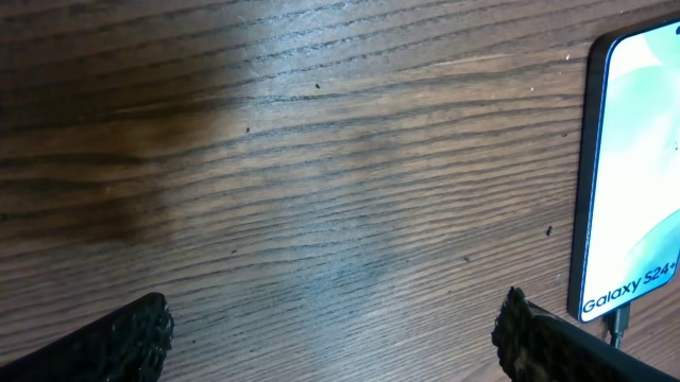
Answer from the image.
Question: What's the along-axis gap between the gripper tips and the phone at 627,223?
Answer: 8.0cm.

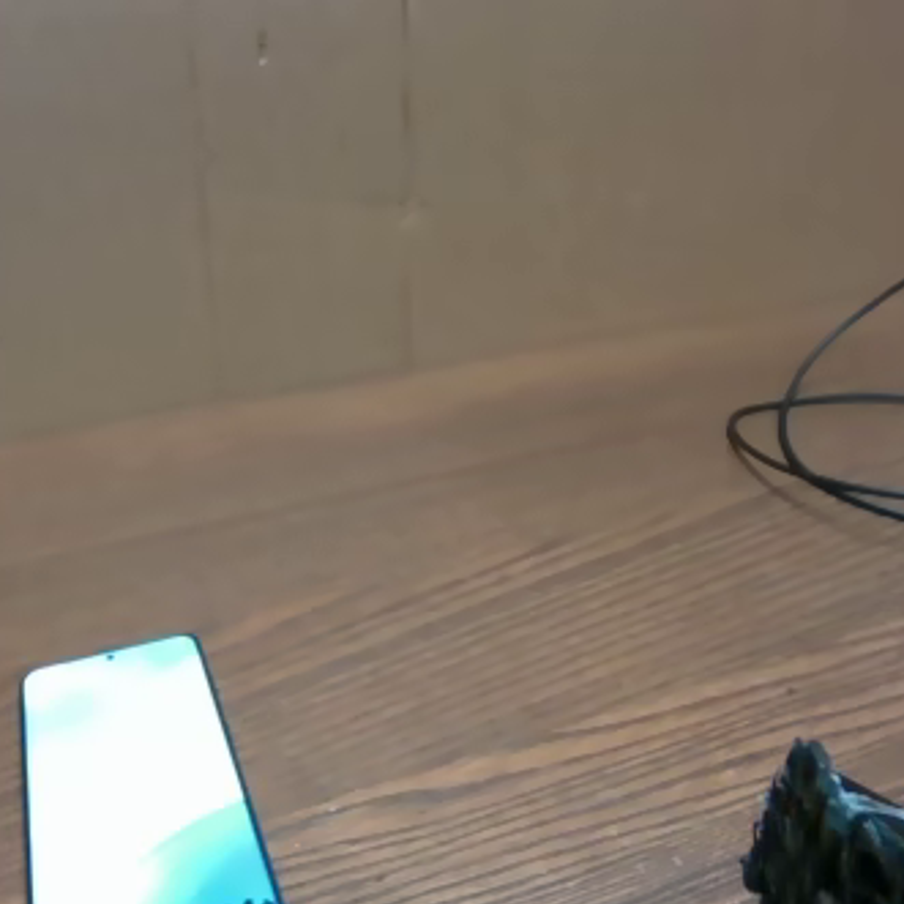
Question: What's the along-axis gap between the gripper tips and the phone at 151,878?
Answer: 12.5cm.

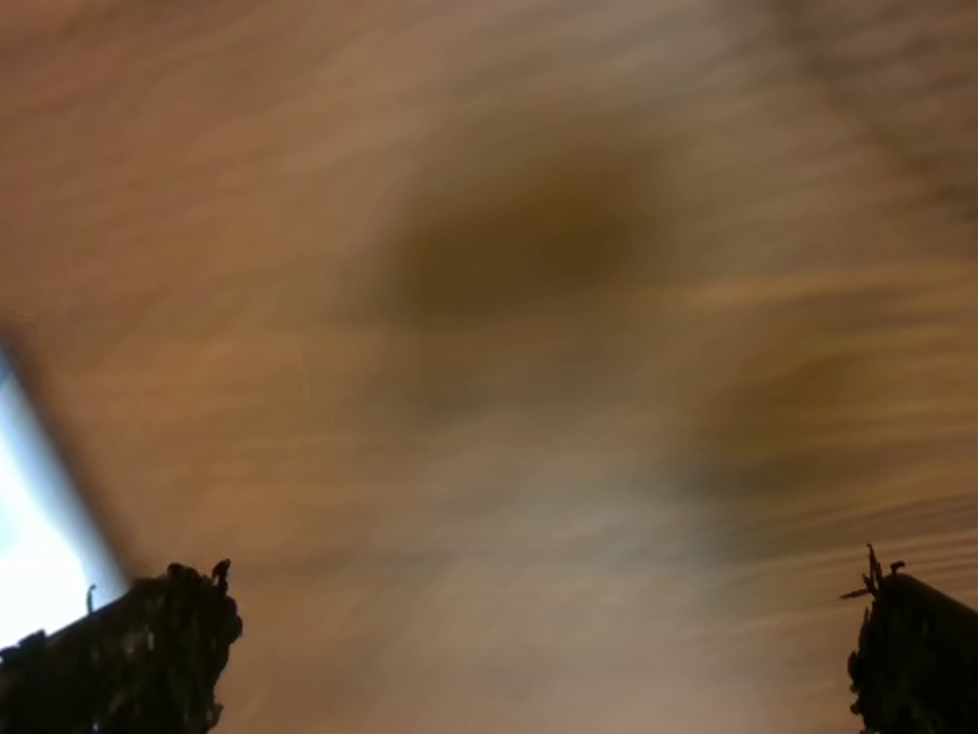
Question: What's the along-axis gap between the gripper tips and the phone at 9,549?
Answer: 9.2cm.

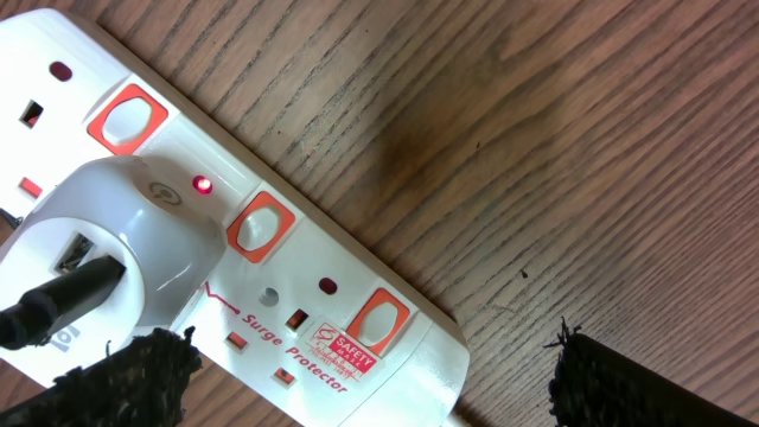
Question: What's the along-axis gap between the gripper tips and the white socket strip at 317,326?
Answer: 3.8cm.

